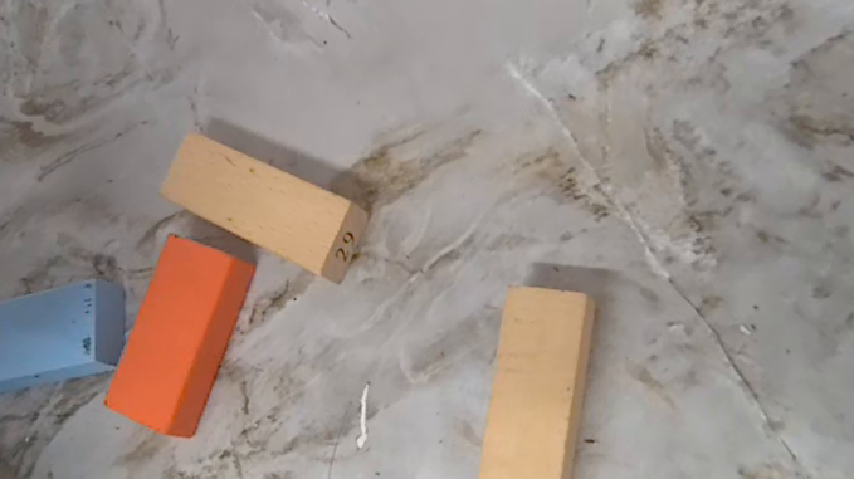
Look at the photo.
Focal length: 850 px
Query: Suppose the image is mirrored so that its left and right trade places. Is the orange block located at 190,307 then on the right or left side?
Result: right
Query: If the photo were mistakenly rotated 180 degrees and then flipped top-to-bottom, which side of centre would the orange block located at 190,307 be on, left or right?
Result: right
